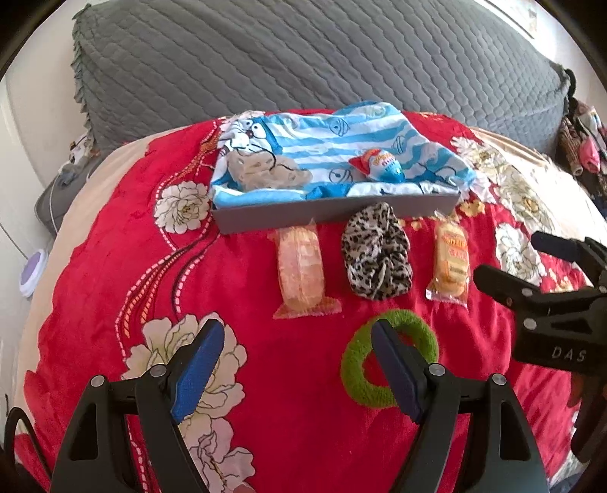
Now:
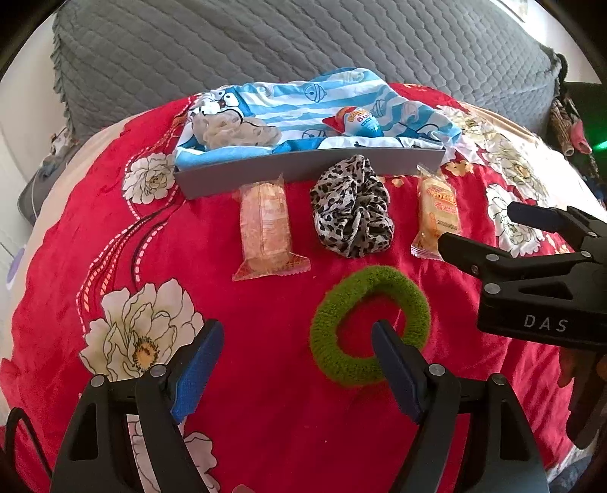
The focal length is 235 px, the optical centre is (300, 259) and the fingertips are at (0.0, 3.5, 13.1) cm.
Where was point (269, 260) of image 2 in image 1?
[306, 303]
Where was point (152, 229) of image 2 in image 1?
[190, 261]
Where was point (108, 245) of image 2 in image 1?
[145, 274]
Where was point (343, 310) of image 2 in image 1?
[369, 348]
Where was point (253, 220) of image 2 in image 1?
[291, 265]
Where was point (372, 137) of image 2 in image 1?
[395, 183]
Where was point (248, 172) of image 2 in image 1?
[283, 215]
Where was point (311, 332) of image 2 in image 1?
[342, 365]
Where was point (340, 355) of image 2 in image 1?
[366, 384]
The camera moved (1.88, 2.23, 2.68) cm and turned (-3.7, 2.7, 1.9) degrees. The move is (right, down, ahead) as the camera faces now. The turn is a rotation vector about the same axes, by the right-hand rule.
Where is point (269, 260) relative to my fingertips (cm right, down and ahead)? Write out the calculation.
In image 1: (306, 303)
Lens distortion: small
Without the rotation = (306, 303) rotated by (3.7, -2.7, -1.9) degrees = (296, 287)
Disparity in x = 296 − 269 = 27 px
Pixels from centre = 296 − 300 = -4 px
Depth = (focal length × move right − pixels from centre × move ahead) / disparity = (235 × 1.88 − (-4) × 2.68) / 27 = (441.8 − (-10.72)) / 27 = 452.52 / 27 = 16.8 cm
Right of the camera = (x − centre x) × depth / focal length = (269 − 300) × 16.8 / 235 = -2.2 cm
Down from the camera = (y − centre y) × depth / focal length = (260 − 259) × 16.8 / 235 = 0.1 cm
From the fingertips = (right, down, depth) − fingertips = (-2.2, 0.1, 16.8) − (0.0, 3.5, 13.1) = (-2.2, -3.4, 3.7) cm
Between the fingers? no
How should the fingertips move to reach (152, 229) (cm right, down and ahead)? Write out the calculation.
In image 1: (190, 261)
Lens distortion: too large to triangulate
Depth ≈ 20.5 cm
Right of the camera ≈ -15.1 cm
Down from the camera ≈ -3.1 cm
From the fingertips = (right, down, depth) − fingertips = (-15.1, -3.1, 20.5) − (0.0, 3.5, 13.1) = (-15.1, -6.6, 7.4) cm
Between the fingers? no
